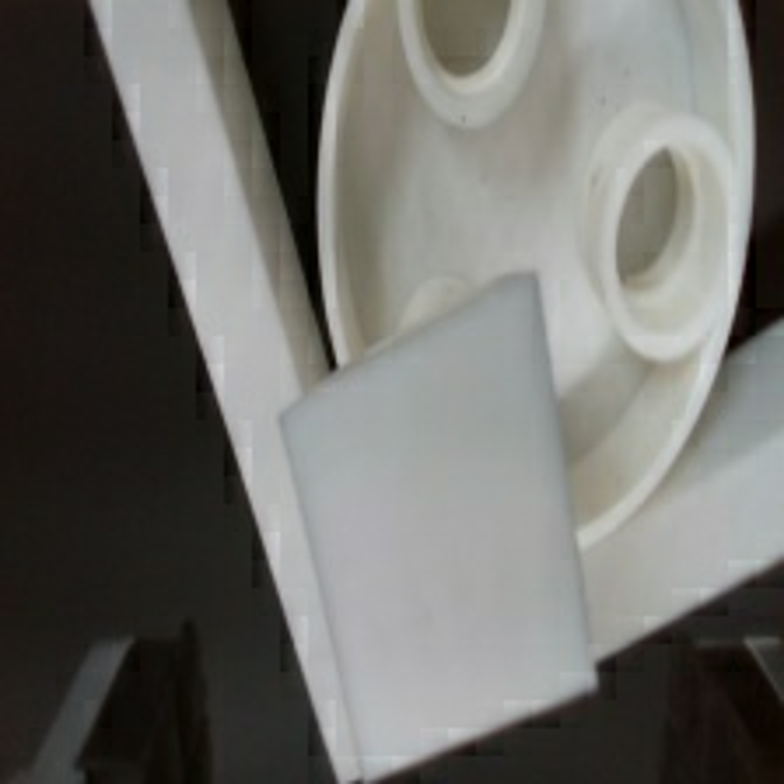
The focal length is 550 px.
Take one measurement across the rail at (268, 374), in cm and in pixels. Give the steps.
True span ≈ 3.2 cm
Opposite edges: (213, 392), (323, 357)
Apparent span = √((323 − 213)² + (392 − 357)²) = 115 px
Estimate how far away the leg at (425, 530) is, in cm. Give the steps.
True span ≈ 3.5 cm
Opposite edges: (313, 556), (565, 499)
Apparent span = √((565 − 313)² + (556 − 499)²) = 258 px
Depth = focal length × true span ÷ apparent span = 550 × 3.5 ÷ 258 = 7.5 cm
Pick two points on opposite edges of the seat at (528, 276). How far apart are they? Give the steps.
True span ≈ 9.8 cm
Opposite edges: (323, 276), (740, 276)
Apparent span = 740 − 323 = 417 px
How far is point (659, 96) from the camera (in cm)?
14.2
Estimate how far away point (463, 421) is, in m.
0.073
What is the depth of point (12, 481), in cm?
17.9
